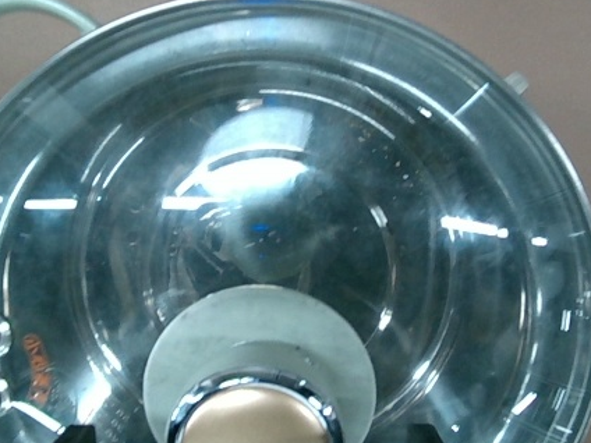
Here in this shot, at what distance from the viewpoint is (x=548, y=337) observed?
0.638 feet

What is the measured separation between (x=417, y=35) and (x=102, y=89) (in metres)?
0.103

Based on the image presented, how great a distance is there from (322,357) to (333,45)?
0.097m

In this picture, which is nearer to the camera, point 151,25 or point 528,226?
point 151,25

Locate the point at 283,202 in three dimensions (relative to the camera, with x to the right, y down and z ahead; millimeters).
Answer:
(-5, -7, 210)

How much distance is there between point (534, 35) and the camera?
30.7 centimetres

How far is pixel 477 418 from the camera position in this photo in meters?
0.208

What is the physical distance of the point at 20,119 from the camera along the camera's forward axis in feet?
0.580

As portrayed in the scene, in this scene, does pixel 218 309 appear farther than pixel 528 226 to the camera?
No

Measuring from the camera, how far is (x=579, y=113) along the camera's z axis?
31.5 centimetres

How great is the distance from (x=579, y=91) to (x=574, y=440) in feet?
0.673

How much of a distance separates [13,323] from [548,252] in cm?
19.5

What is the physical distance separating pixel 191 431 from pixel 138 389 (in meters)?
0.096

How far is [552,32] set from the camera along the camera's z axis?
30.7 centimetres

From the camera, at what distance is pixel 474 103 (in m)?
0.178

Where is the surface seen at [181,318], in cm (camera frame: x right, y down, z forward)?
(-3.3, 2.8, 15.4)

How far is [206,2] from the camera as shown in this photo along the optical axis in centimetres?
16.1

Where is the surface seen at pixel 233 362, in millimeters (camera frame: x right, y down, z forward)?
(-16, 37, 140)

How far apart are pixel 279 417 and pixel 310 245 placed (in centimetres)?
9.1

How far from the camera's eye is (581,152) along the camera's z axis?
12.56 inches

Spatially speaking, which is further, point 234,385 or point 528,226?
point 528,226

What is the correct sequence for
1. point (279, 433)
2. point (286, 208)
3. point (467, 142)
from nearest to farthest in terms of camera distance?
point (279, 433) < point (467, 142) < point (286, 208)

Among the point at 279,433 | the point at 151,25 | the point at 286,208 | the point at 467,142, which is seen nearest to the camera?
the point at 279,433
